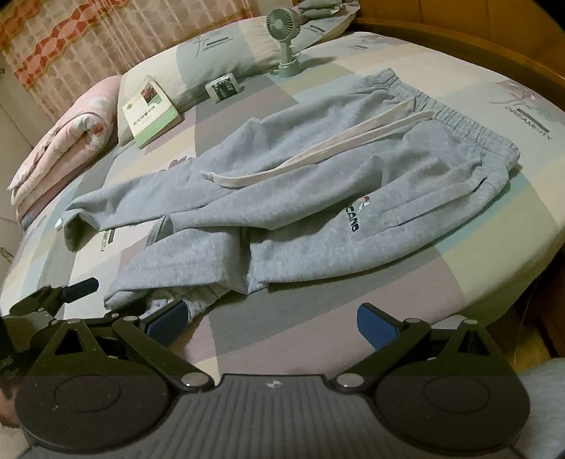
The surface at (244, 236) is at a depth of 288 millimeters.
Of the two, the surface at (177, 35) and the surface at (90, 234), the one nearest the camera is the surface at (90, 234).
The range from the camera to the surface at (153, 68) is 704 millimeters.
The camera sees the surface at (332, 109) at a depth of 371 millimeters.
